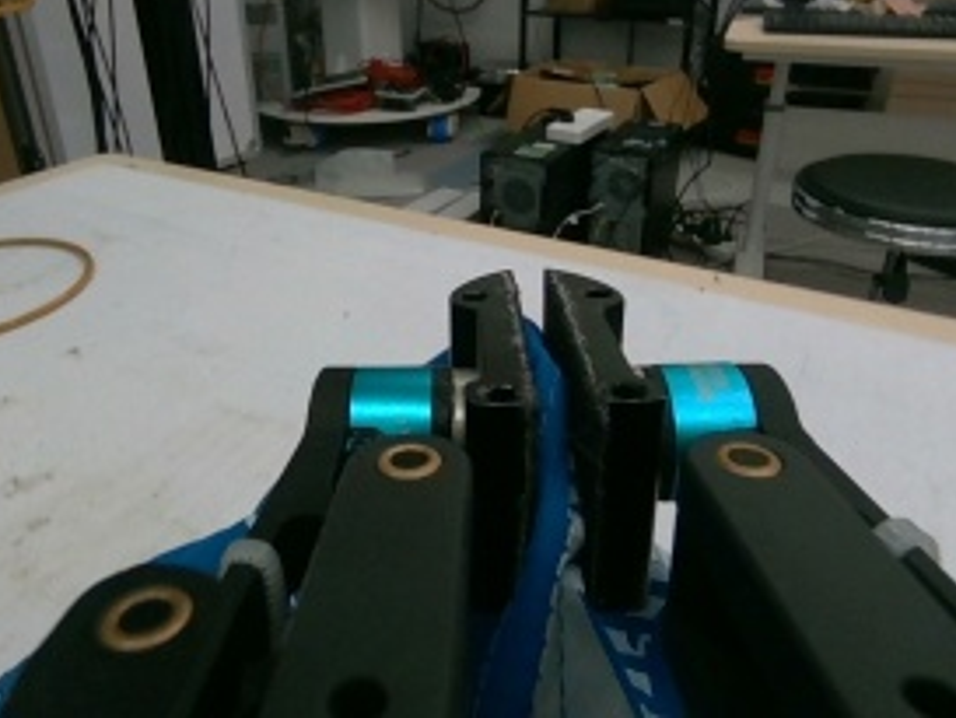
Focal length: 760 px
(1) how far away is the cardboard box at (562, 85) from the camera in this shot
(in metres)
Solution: approx. 2.673 m
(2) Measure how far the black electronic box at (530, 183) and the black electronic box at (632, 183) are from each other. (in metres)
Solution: approx. 0.267 m
